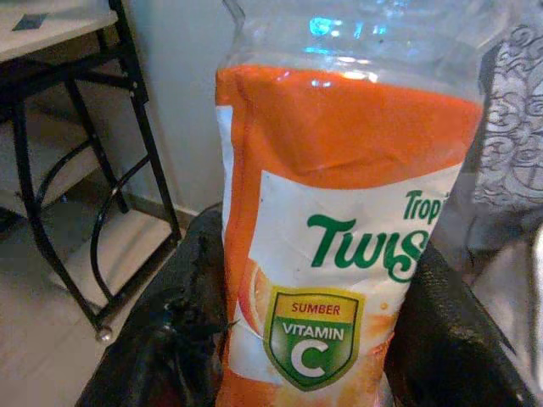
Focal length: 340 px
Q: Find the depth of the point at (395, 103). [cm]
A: 5.2 cm
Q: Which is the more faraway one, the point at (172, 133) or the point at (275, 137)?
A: The point at (172, 133)
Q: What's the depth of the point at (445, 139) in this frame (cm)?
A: 5.6 cm
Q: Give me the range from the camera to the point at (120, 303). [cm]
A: 94.9 cm
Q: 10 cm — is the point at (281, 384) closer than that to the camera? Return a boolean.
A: True
